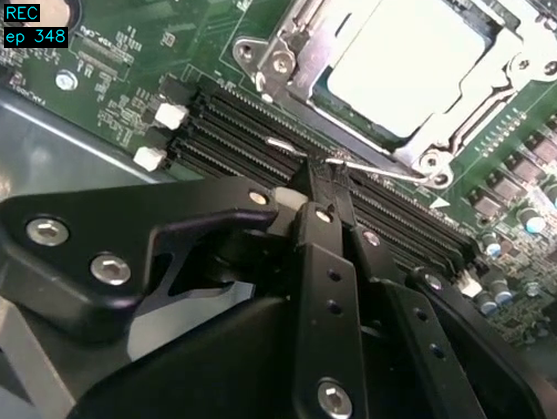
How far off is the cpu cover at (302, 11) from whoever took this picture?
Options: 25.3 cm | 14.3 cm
14.3 cm
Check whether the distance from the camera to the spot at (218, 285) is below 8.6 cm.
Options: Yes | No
No
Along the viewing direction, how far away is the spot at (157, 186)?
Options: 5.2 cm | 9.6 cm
9.6 cm
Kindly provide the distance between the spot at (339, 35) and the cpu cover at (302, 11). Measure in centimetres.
1.4 cm
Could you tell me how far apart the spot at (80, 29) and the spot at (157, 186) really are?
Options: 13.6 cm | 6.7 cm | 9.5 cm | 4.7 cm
9.5 cm
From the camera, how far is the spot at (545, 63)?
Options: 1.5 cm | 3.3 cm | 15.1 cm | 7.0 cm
15.1 cm
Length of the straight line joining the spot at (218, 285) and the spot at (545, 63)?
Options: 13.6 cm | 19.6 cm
13.6 cm
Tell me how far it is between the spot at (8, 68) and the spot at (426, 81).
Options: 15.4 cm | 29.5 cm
15.4 cm
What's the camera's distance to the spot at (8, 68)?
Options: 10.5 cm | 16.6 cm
16.6 cm
